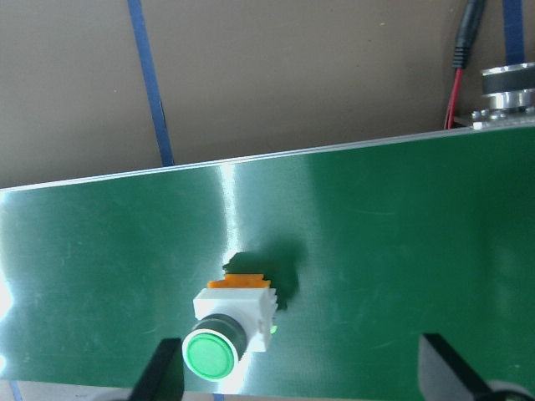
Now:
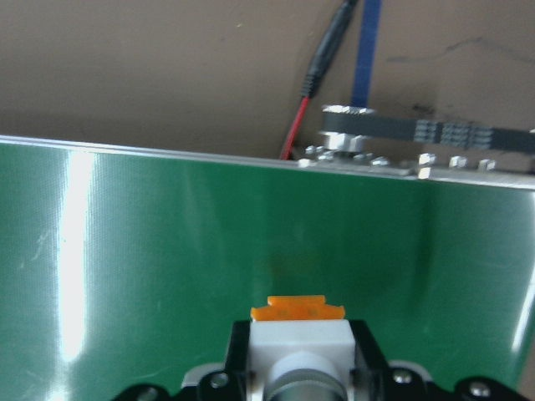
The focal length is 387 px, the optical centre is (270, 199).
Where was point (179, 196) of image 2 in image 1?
[369, 177]
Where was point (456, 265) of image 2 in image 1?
out of view
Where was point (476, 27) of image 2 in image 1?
out of view
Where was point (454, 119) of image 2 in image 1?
out of view
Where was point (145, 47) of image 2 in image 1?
[307, 65]
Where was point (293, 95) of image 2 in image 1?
[445, 70]
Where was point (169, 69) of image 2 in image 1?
[329, 78]
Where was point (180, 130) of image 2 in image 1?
[347, 127]
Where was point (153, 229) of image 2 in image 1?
[351, 207]
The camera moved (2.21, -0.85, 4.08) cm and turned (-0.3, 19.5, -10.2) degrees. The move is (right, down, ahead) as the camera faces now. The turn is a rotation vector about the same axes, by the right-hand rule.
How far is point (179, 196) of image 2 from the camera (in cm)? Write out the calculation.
In image 1: (369, 177)
Lens distortion: small
Without the rotation = (369, 177) rotated by (0.3, -19.5, 10.2) degrees = (238, 181)
Shift in x = 238 − 179 = 59 px
Pixels from centre = 238 − 270 = -32 px
Depth = (focal length × move right − pixels from centre × move ahead) ÷ shift = (387 × 2.21 − (-32) × 4.08) ÷ 59 = (855.27 − (-130.56)) ÷ 59 = 985.83 ÷ 59 = 16.7 cm
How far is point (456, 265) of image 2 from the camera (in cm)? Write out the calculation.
In image 1: out of view, so can't triangulate
Estimated depth ≈ 17.7 cm
